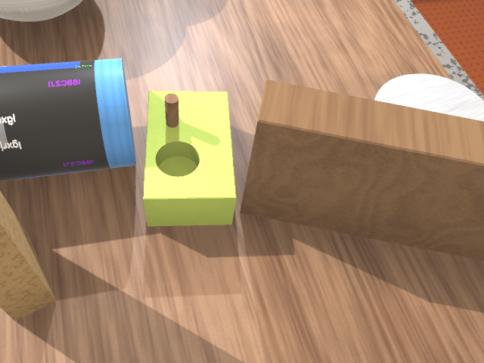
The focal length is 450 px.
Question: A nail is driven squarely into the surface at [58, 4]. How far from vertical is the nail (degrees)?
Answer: Around 62 deg

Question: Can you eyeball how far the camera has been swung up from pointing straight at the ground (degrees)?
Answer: Around 34 deg

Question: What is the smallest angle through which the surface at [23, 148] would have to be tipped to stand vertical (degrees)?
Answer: Around 22 deg

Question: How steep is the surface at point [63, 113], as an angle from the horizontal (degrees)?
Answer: Around 38 deg

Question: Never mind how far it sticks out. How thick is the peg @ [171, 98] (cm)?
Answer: Around 0.8cm

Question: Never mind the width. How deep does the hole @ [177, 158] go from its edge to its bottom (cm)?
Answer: Around 1.5cm

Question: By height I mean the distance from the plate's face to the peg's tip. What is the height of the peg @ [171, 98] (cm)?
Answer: Around 2.1cm

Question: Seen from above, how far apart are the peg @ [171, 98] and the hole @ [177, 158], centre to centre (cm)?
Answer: Around 2.7cm

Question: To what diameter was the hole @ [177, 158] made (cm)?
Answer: Around 2.5cm

